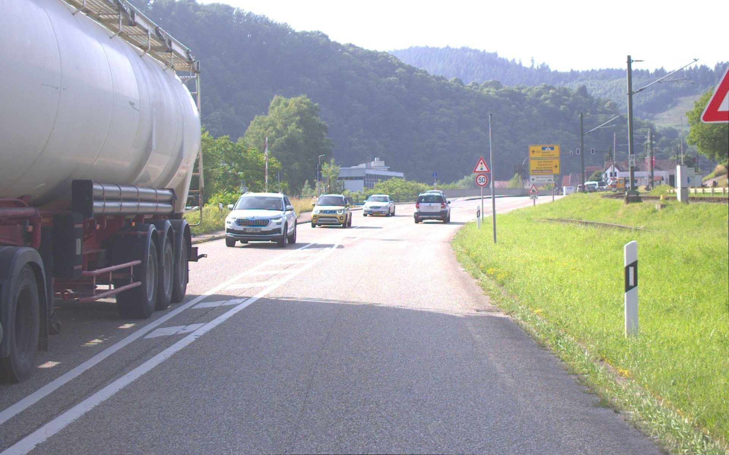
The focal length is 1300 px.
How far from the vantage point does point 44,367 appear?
11.3 metres

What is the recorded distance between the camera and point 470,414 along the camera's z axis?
9.18 meters

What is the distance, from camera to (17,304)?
1083 centimetres

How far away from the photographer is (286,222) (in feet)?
131

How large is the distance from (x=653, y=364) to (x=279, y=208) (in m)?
30.3

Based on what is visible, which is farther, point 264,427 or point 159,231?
point 159,231

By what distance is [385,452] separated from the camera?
7.77 meters

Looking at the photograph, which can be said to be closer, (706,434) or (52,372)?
(706,434)

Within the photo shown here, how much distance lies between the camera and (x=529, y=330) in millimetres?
15011

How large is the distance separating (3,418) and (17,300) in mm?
2059

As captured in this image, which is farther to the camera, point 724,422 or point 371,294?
point 371,294

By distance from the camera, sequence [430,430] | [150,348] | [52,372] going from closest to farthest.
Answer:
[430,430]
[52,372]
[150,348]

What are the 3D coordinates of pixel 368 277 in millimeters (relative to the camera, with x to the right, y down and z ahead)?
(125, 998, 23849)

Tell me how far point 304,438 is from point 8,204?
485cm

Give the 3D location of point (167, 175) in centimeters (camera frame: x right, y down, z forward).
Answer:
(-278, -68, 1857)

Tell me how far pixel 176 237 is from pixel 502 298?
195 inches

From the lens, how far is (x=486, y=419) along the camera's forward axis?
8.93 m

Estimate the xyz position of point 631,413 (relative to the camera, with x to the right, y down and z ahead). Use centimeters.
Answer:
(189, 133, 913)

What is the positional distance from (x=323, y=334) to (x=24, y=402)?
17.2ft

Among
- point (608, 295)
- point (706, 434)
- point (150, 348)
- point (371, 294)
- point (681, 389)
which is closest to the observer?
point (706, 434)

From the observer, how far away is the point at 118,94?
13732 millimetres

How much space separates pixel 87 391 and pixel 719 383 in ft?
15.4

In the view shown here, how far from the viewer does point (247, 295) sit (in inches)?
768
